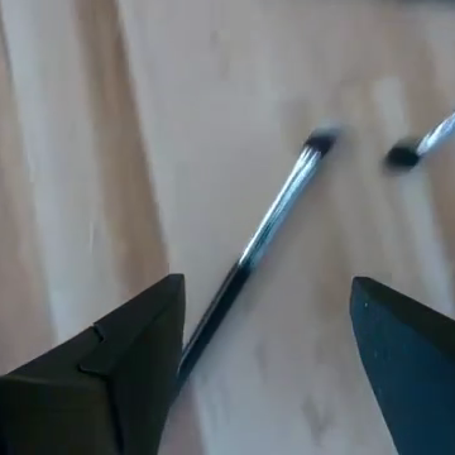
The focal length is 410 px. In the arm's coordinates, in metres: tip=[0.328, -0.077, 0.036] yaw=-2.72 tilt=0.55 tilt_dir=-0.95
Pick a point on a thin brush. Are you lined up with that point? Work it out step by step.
Thin brush: at (255, 247)
Where the gripper would land: (273, 303)
Error right in the picture ≈ -0.005 m
Error up in the picture ≈ 0.019 m
Picture right, in the arm's axes = (cos(yaw), sin(yaw)) = (cos(-2.72), sin(-2.72)) = (-0.912, -0.409)
Picture up, in the arm's axes = (-sin(yaw), cos(yaw)) = (0.409, -0.912)
Move = error right × picture right + error up × picture up = -0.005 × (-0.912, -0.409) + 0.019 × (0.409, -0.912) = (0.012, -0.015) m
Goal = tip + move = (0.328, -0.077) + (0.012, -0.015) = (0.340, -0.092) m
Length of the move = √(0.012² + (-0.015)²) = 0.019 m
Lined up (within 0.02 m)? 0.019 < 0.02, so yes
